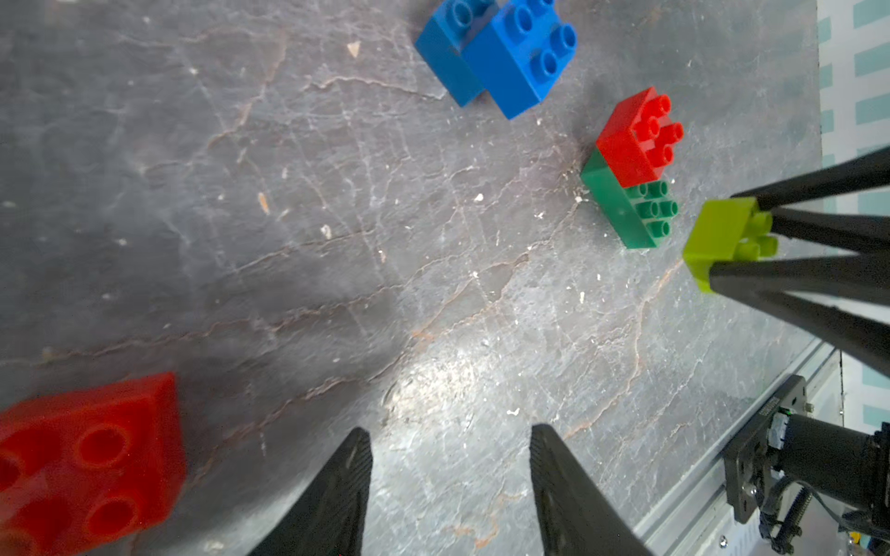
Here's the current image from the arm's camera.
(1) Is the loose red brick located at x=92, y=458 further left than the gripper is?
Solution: yes
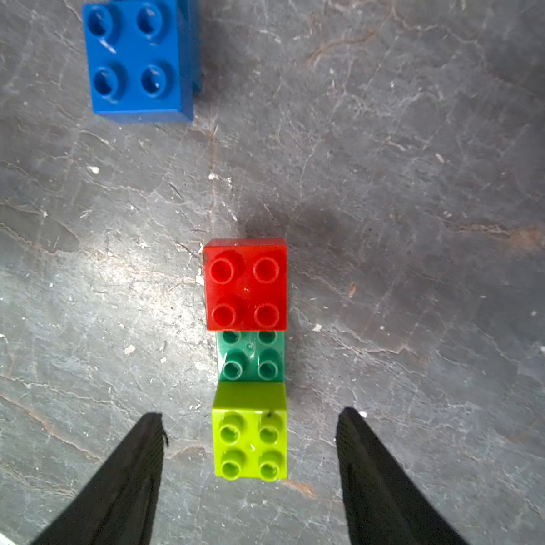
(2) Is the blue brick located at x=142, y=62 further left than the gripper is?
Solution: yes
